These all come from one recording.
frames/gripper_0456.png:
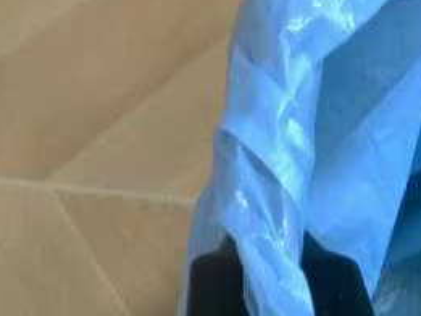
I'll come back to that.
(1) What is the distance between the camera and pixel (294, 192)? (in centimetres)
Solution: 10.0 centimetres.
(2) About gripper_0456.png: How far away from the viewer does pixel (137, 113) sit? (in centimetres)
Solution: 56.2 centimetres.
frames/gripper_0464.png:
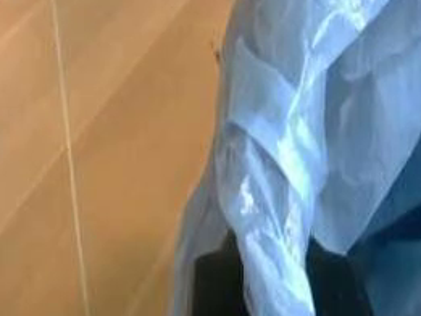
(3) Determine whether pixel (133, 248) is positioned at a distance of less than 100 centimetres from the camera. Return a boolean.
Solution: True
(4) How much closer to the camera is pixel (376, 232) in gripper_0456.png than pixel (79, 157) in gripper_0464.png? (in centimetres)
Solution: 42.0 centimetres.
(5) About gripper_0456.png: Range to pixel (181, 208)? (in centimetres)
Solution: 51.0 centimetres.
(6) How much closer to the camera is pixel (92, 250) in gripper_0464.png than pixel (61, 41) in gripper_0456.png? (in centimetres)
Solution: 9.5 centimetres.
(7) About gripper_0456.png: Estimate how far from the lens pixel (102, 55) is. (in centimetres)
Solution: 59.8 centimetres.
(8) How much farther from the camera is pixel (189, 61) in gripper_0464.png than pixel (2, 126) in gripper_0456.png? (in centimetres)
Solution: 10.5 centimetres.
